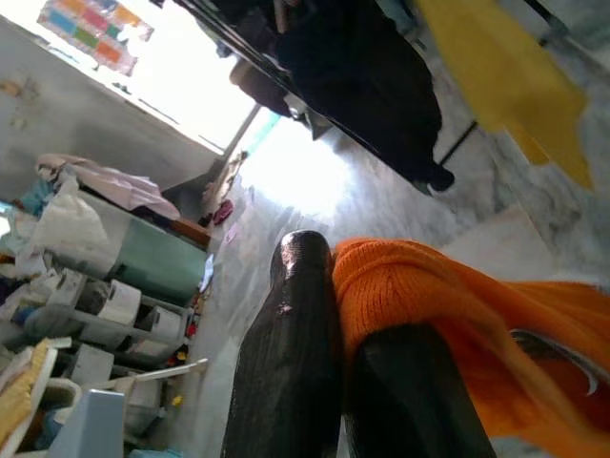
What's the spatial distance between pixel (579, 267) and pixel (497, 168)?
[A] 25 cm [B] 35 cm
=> B
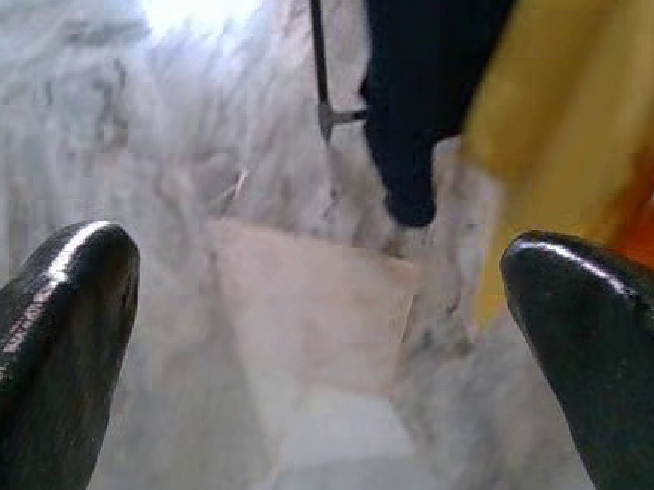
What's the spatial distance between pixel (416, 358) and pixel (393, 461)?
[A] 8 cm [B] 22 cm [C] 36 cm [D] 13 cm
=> D
